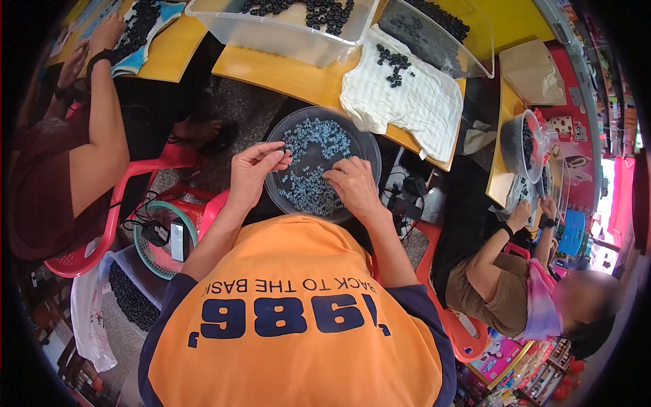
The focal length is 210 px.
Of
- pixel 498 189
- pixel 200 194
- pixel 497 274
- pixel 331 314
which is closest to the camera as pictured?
pixel 331 314

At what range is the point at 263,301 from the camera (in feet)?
0.675

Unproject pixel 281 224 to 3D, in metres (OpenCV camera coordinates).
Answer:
(-0.086, 0.042, 0.366)

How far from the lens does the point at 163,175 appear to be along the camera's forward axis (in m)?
0.729

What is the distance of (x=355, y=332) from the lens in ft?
0.617

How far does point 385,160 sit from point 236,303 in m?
0.682

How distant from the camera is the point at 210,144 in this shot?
74.7 centimetres

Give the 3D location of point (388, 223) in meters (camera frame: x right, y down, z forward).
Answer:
(0.111, 0.043, 0.387)

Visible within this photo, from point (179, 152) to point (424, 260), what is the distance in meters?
1.044

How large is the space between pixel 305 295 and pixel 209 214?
0.262m

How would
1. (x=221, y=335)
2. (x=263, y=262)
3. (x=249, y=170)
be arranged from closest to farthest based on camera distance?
(x=221, y=335), (x=263, y=262), (x=249, y=170)

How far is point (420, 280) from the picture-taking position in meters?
0.761

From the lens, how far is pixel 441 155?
17.87 inches

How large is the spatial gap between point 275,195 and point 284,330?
11.20 inches

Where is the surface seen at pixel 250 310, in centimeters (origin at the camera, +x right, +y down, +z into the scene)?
(-8.5, 11.8, 19.1)

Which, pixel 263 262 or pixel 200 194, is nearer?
pixel 263 262

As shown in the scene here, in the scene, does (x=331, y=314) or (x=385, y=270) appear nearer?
(x=331, y=314)

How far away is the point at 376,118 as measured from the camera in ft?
1.277

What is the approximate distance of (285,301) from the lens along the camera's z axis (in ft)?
0.695

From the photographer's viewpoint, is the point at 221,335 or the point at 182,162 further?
the point at 182,162

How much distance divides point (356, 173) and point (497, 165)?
0.480 m

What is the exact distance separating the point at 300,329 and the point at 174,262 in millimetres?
620

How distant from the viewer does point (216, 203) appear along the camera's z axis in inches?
14.92
